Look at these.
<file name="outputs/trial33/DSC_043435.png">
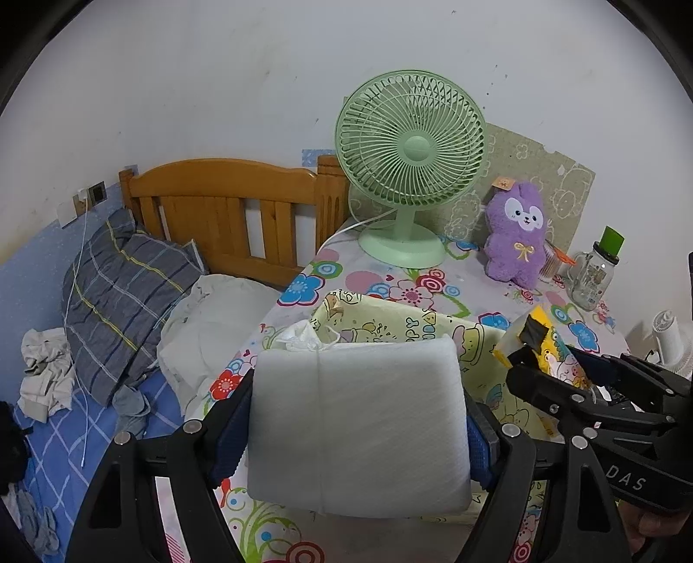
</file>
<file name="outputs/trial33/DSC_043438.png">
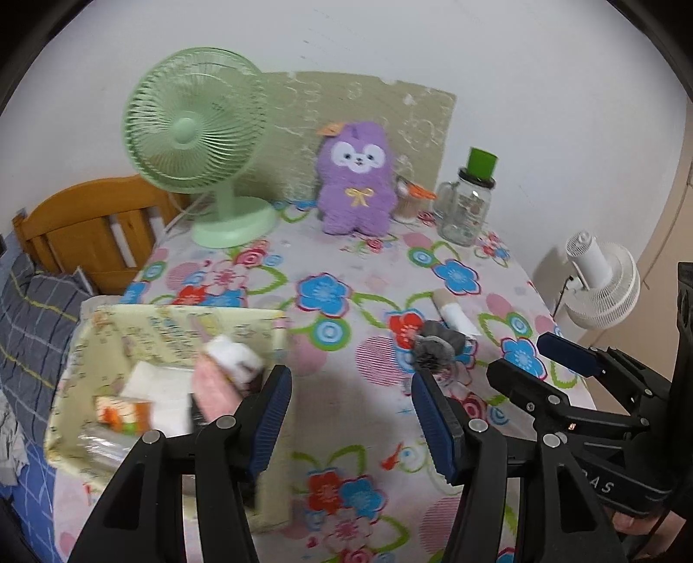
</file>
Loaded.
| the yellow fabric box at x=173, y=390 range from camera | 0.197 metres |
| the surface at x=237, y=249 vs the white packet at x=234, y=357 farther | the surface at x=237, y=249 |
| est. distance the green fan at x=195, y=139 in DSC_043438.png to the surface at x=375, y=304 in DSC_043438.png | 0.313 metres |
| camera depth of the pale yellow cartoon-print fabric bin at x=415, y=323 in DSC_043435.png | 0.222 metres |
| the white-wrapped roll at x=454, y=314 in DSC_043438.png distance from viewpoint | 0.318 metres |
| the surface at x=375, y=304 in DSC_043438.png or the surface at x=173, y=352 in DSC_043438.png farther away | the surface at x=375, y=304 in DSC_043438.png |
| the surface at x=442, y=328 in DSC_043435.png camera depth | 0.218 metres |
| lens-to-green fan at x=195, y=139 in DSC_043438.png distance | 0.235 metres |
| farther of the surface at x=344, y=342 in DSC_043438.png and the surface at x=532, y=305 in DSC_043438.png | the surface at x=532, y=305 in DSC_043438.png |
